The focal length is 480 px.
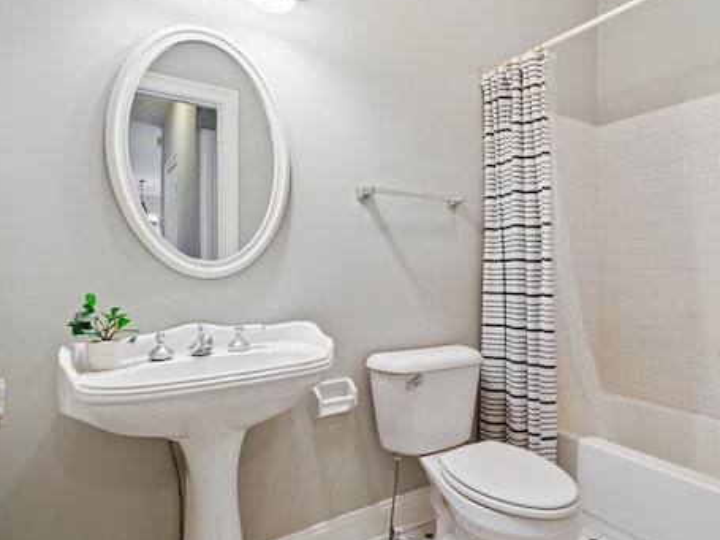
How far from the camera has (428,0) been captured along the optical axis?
2.03 m

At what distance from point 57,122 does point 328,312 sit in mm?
981

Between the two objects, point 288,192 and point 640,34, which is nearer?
point 288,192

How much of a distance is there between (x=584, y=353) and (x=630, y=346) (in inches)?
28.3

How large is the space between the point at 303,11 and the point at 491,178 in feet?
3.32

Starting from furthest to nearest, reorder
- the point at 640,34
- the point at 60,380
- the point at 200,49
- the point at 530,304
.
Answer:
the point at 640,34
the point at 530,304
the point at 200,49
the point at 60,380

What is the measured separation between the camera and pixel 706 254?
2.06 m

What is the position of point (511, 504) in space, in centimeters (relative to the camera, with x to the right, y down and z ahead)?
(43, 66, 133)

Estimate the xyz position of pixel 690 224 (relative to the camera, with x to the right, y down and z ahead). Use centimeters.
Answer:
(157, -22, 212)

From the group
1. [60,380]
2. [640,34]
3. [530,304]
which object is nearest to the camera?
[60,380]

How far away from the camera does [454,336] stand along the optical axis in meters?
2.11

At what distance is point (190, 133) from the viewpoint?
1.63m

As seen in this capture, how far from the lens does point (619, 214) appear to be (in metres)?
2.46

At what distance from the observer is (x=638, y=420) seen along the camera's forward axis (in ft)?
7.54

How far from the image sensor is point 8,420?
4.57ft

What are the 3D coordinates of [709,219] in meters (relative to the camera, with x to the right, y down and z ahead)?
(1.61, -0.23, 2.05)

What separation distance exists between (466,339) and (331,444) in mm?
733

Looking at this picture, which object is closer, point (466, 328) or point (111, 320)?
point (111, 320)

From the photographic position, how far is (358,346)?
6.16 ft

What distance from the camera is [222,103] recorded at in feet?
5.44

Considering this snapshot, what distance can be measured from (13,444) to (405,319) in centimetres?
127

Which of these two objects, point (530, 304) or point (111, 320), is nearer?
point (111, 320)

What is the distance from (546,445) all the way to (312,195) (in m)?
1.35
